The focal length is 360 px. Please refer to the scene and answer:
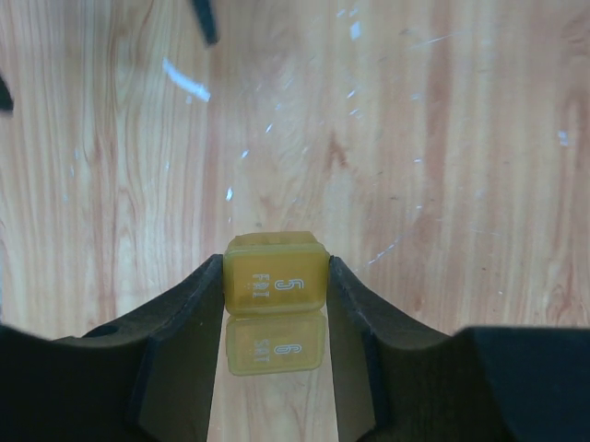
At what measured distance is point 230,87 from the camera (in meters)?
0.214

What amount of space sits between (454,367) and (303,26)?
21.9 cm

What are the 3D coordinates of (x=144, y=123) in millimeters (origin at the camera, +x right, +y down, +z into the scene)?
(-88, -57, 212)

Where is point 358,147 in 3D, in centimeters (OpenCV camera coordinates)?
(4.1, -4.4, 22.3)

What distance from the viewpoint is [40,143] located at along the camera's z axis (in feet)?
0.686

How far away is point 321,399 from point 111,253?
163mm

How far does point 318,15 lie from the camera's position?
0.214 m

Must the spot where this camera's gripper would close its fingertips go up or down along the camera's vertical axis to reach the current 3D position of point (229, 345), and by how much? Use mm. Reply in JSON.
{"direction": "down", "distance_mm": 31}

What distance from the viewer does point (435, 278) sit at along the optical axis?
234 millimetres

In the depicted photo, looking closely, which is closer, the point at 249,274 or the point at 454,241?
the point at 249,274

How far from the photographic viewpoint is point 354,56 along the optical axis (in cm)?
21.8

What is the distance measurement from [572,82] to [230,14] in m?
0.220

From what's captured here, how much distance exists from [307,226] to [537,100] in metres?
0.169

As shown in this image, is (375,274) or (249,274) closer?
(249,274)

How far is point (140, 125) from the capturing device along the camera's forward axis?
212 mm

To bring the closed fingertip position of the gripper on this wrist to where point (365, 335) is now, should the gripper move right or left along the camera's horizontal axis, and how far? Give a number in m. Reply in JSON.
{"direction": "right", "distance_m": 0.021}

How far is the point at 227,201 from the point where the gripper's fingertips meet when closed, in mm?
84

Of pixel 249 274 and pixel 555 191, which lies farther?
pixel 555 191

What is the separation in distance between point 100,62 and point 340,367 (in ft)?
0.697

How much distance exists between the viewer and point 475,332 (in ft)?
0.114

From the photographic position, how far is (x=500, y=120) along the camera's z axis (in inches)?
8.95

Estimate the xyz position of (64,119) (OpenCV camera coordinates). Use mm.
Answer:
(-134, -59, 209)

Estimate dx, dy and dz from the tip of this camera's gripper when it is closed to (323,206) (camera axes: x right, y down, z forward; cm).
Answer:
(2.6, -2.7, 7.5)

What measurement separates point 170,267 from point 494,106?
0.228 meters

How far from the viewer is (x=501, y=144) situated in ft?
0.751
